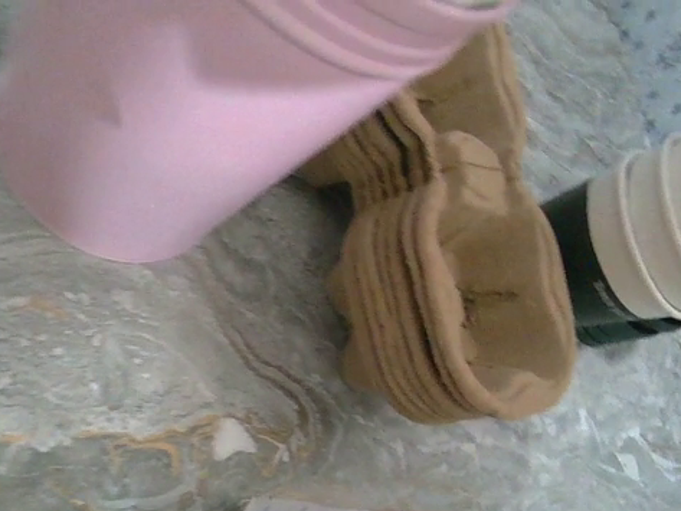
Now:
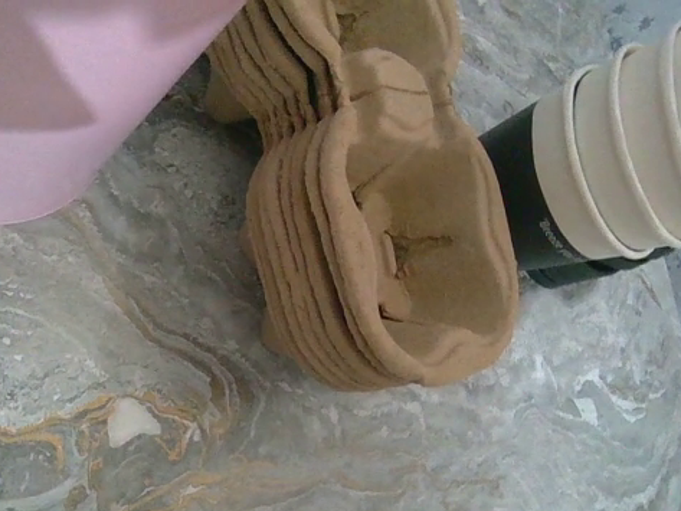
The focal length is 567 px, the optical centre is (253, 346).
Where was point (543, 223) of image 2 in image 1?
[597, 284]
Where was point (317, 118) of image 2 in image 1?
[409, 187]
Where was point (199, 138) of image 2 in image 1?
[293, 198]
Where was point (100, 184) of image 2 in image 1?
[214, 233]
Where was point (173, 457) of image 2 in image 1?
[265, 473]
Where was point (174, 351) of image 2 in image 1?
[269, 380]
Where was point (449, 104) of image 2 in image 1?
[517, 178]
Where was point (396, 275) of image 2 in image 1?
[464, 324]
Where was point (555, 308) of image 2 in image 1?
[597, 366]
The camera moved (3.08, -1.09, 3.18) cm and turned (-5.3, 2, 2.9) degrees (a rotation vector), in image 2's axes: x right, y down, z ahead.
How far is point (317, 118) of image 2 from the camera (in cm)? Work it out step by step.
Same point in image 1: (409, 187)
Lens distortion: small
Without the rotation = (409, 187) rotated by (5.3, -2, -2.9) degrees = (383, 123)
Shift in x = 383 − 317 = 66 px
Pixels from centre = 383 − 253 = 130 px
Depth = (focal length × move right − pixels from centre × move ahead) ÷ shift = (567 × 3.08 − 130 × 3.18) ÷ 66 = (1746.36 − 413.4) ÷ 66 = 1332.96 ÷ 66 = 20.2 cm
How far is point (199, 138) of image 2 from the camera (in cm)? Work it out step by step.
Same point in image 1: (293, 198)
Lens distortion: small
Without the rotation = (293, 198) rotated by (5.3, -2, -2.9) degrees = (265, 139)
Shift in x = 265 − 199 = 66 px
Pixels from centre = 265 − 253 = 12 px
Depth = (focal length × move right − pixels from centre × move ahead) ÷ shift = (567 × 3.08 − 12 × 3.18) ÷ 66 = (1746.36 − 38.16) ÷ 66 = 1708.2 ÷ 66 = 25.9 cm
